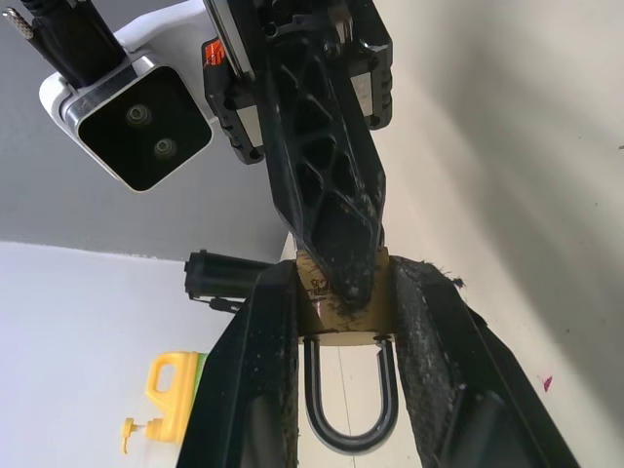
**Question:** Given 40 mm, is the padlock at x=328, y=317 nearer the camera than that?
**Answer:** no

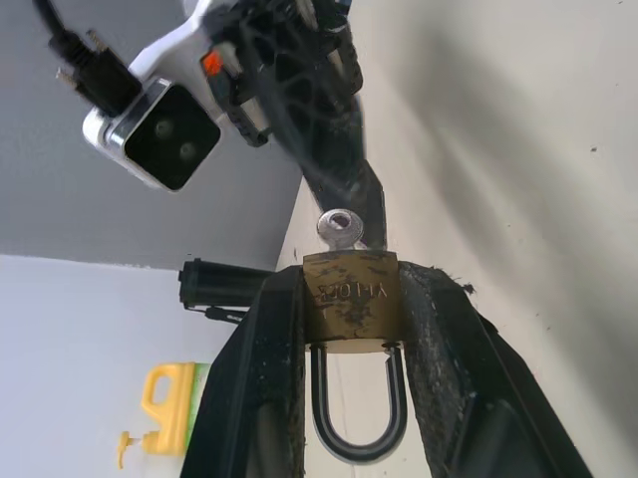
**Question:** Given 170 mm, is the key at x=343, y=229 nearer the camera than that?
**Answer:** yes

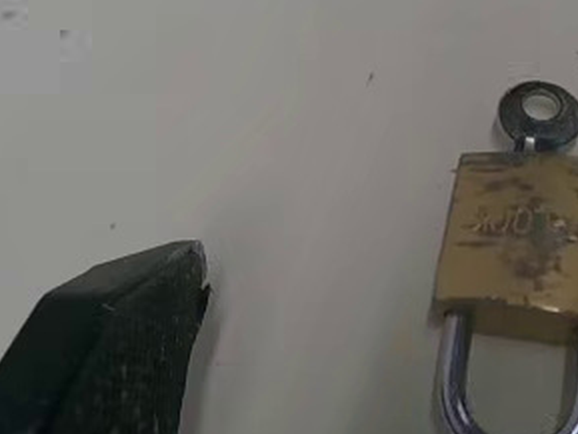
**Question:** Given 200 mm, is the brass padlock at x=533, y=253 nearer the camera than that?
**Answer:** yes

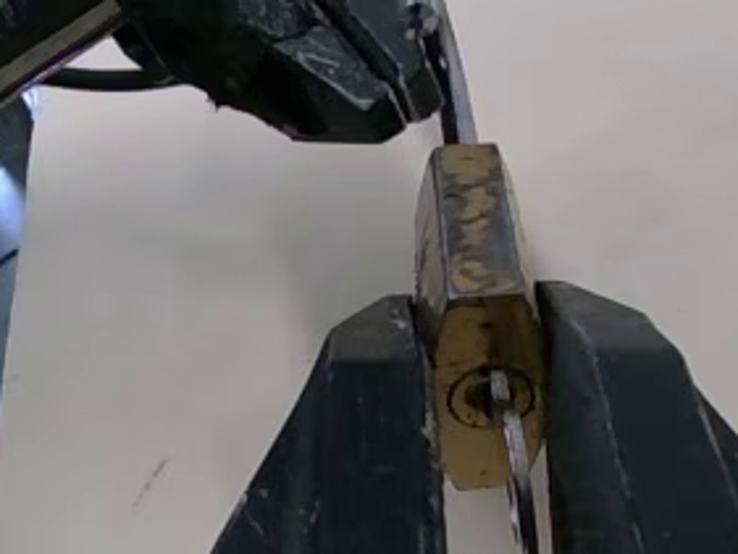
**Question:** Given 42 mm, is pixel x=571, y=376 nearer the camera than that?
**Answer:** no

